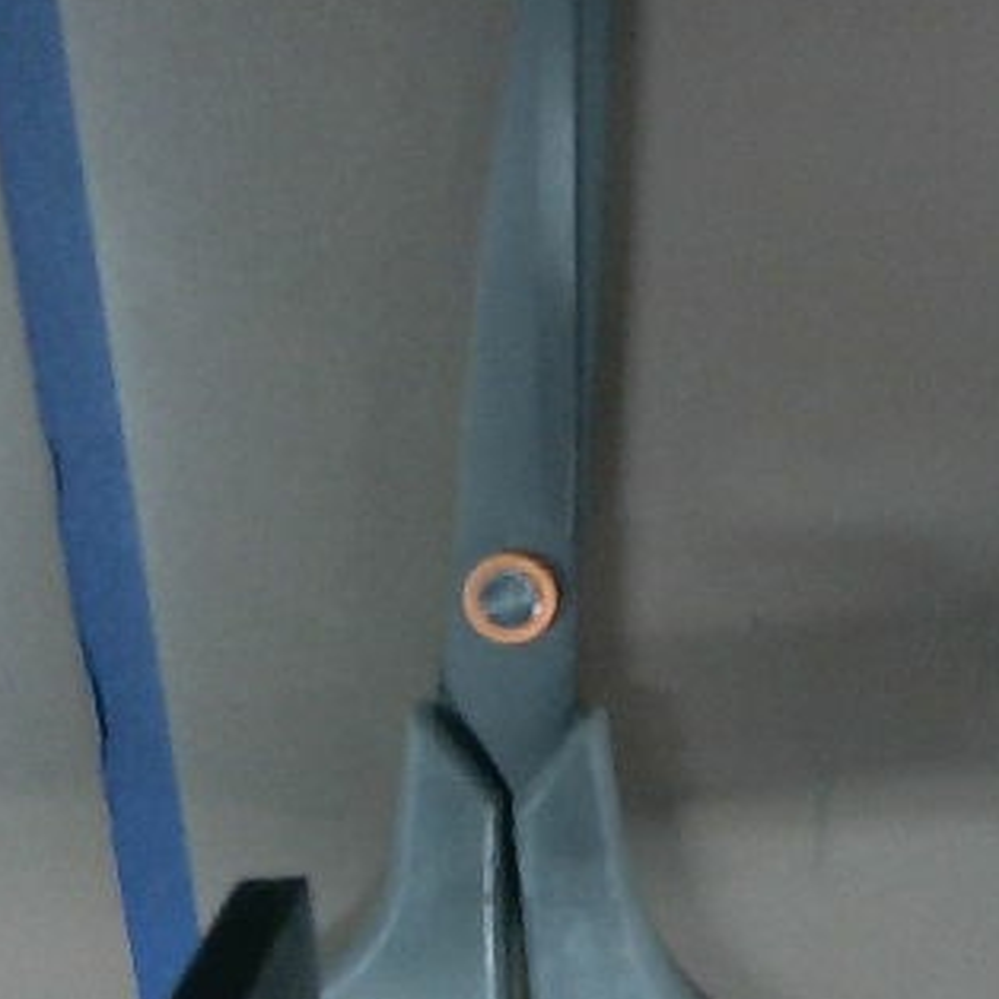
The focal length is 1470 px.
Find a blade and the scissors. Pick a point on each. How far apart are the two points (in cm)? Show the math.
Blade: at (542, 230), depth: about 15.8 cm
Scissors: at (507, 882), depth: about 18.0 cm
Difference across the image: about 7.6 cm
Depth difference = 18.0 - 15.8 = 2.2 cm
Total distance = sqrt(difference across the image^2 + depth difference^2) = sqrt(7.6^2 + 2.2^2) = 7.9 cm
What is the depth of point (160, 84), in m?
0.16
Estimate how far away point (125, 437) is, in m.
0.17
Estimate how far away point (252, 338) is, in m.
0.17
